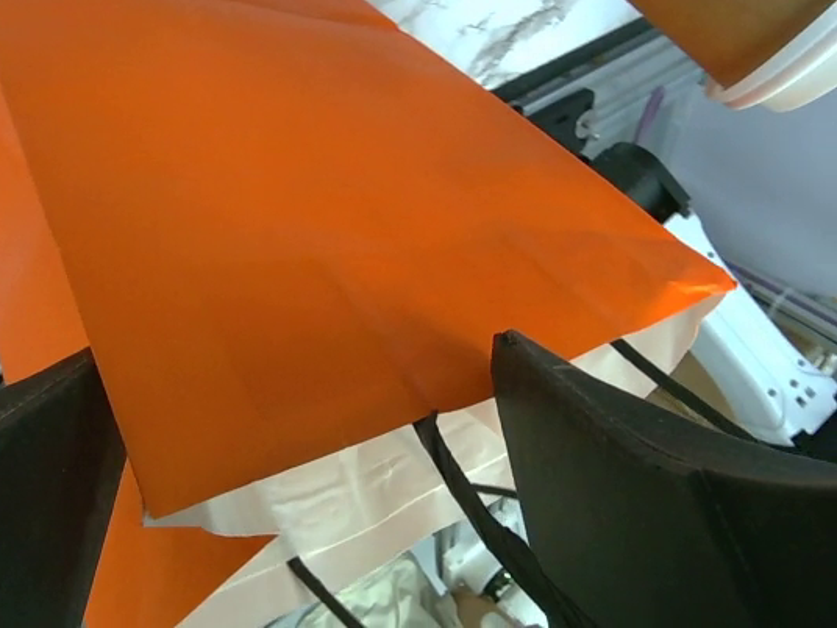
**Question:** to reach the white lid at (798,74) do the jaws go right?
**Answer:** Yes

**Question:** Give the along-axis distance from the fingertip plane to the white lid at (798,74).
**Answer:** 0.047 m

